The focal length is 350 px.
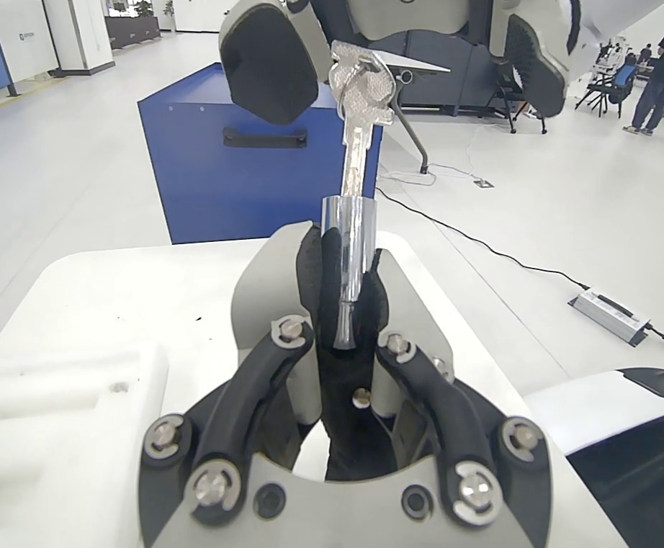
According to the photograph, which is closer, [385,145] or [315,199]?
[315,199]

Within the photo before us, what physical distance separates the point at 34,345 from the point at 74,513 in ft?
0.82

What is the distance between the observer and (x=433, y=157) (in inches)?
115.98

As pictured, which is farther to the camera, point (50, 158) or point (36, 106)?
point (36, 106)

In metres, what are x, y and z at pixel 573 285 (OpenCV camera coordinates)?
(1.148, 0.057, 1.561)

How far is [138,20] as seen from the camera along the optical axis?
19.300 ft

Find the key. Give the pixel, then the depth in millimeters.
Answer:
(359, 104), 123 millimeters

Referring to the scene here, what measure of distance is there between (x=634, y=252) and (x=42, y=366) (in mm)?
2547

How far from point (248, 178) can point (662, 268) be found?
2.28m

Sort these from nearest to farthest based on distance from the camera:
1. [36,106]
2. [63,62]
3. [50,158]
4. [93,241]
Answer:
[93,241]
[50,158]
[36,106]
[63,62]

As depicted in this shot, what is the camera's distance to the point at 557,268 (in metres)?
1.69

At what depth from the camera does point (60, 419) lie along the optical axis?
31.0 centimetres

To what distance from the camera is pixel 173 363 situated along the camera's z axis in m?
0.41

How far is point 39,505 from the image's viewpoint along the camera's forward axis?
252mm

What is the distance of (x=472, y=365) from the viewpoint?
41.7 cm

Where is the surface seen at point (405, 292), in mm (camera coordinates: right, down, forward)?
(23, 6, 105)

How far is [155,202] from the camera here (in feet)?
6.58

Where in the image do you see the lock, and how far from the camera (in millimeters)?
(348, 248), 110 millimeters

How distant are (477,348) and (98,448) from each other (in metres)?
0.41
